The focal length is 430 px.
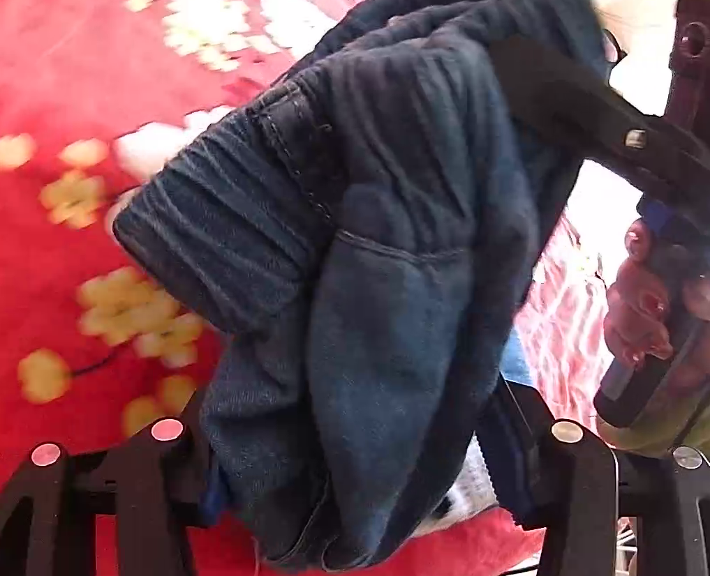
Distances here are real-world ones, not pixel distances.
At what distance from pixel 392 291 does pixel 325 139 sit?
0.105 feet

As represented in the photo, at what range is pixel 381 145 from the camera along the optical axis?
0.08 m

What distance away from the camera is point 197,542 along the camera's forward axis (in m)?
0.13

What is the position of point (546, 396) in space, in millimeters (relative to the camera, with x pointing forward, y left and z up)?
(325, -157, -93)

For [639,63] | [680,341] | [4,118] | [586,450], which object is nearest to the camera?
[586,450]

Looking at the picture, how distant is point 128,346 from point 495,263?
0.409ft

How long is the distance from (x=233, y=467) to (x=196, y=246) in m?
0.05

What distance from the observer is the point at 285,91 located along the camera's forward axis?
0.08 metres

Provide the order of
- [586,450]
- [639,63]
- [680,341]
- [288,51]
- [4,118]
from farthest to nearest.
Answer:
[639,63] → [288,51] → [680,341] → [4,118] → [586,450]

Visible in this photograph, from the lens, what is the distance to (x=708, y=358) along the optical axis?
146 mm

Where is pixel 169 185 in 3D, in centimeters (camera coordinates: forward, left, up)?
(8.3, 3.9, 2.1)

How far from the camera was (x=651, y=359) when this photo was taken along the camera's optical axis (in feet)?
0.52

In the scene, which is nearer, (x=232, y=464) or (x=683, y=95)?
(x=232, y=464)

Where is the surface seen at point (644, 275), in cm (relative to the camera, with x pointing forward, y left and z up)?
(15.3, -12.3, 0.3)

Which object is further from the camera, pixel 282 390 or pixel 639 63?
pixel 639 63

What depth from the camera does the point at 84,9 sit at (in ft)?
0.57

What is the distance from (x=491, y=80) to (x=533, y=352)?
0.31 meters

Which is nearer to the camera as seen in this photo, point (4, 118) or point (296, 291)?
point (296, 291)

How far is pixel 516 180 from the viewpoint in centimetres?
8.0

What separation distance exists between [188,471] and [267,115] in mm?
72

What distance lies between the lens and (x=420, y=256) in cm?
8.0

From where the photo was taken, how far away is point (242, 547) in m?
0.14

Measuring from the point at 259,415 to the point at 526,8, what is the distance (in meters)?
0.11
